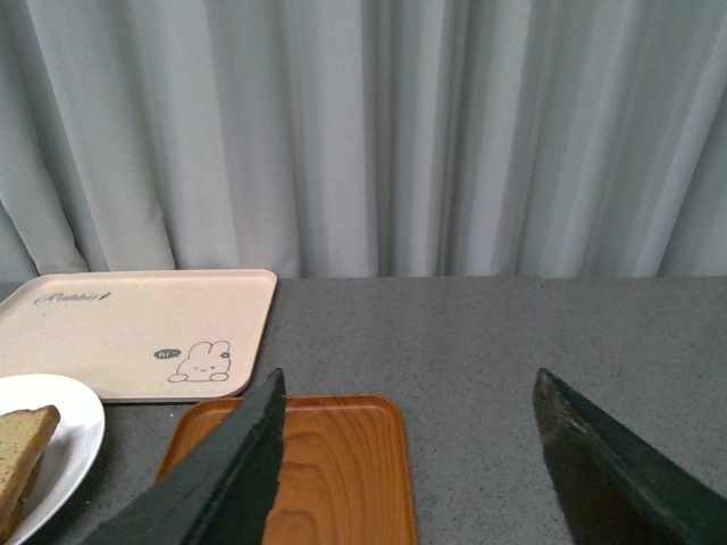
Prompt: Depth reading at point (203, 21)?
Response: 51.9 cm

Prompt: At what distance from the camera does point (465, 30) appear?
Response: 56.8 cm

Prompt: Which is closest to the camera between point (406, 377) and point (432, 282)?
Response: point (406, 377)

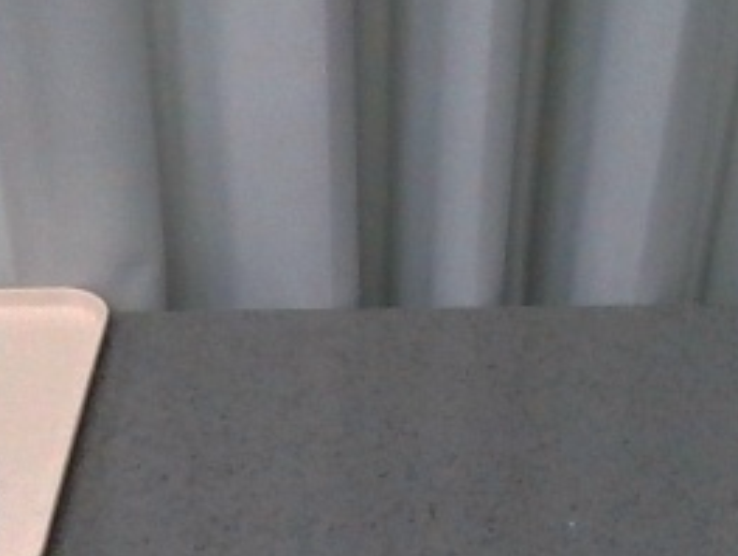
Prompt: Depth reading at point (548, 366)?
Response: 66.1 cm

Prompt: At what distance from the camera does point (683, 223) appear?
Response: 71.6 cm

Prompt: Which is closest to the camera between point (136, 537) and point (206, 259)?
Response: point (136, 537)

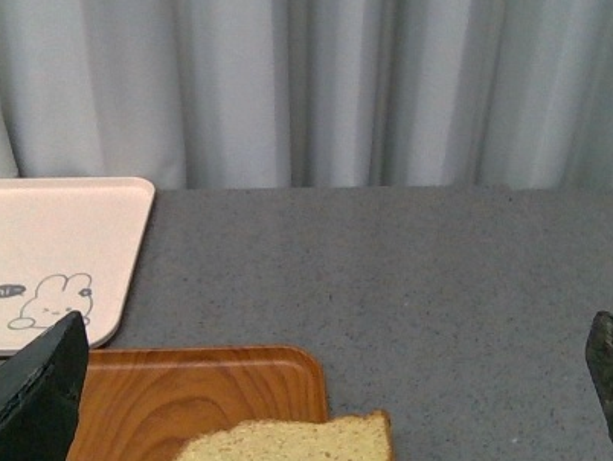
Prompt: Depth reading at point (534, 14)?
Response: 64.6 cm

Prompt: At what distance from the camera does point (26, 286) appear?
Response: 55.0 cm

